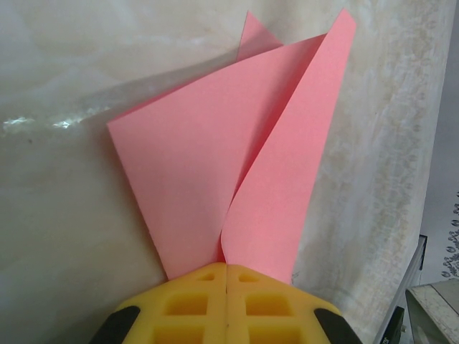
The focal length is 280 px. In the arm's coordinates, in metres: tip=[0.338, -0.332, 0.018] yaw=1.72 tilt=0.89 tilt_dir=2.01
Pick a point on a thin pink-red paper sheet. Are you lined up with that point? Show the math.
Thin pink-red paper sheet: pixel (220, 154)
Spot straight below the gripper: (218, 272)
Error right in the picture ~ -0.004 m
Error up in the picture ~ 0.042 m
Picture right, in the arm's axes = (cos(yaw), sin(yaw)) = (cos(1.72), sin(1.72)) = (-0.149, 0.989)
Picture up, in the arm's axes = (-sin(yaw), cos(yaw)) = (-0.989, -0.149)
Move = error right * picture right + error up * picture up = -0.004 * (-0.149, 0.989) + 0.042 * (-0.989, -0.149) = (-0.041, -0.010) m
Goal = tip + move = (0.338, -0.332) + (-0.041, -0.010) = (0.297, -0.342) m
Distance to move = sqrt((-0.041)**2 + (-0.010)**2) = 0.042 m
Lined up (within 0.02 m)? 0.042 >= 0.02, so no
